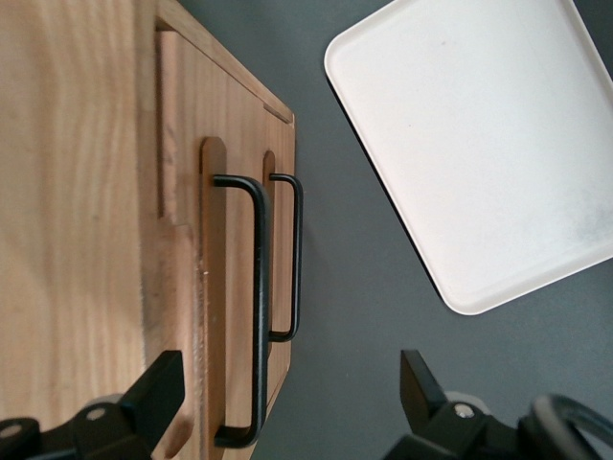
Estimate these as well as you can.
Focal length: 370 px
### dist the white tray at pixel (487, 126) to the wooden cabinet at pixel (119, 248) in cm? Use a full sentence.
The distance of the white tray at pixel (487, 126) from the wooden cabinet at pixel (119, 248) is about 42.1 cm.

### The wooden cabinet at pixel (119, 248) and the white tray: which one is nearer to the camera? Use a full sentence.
Comparing how far the wooden cabinet at pixel (119, 248) and the white tray are from the camera, the nearer is the wooden cabinet.

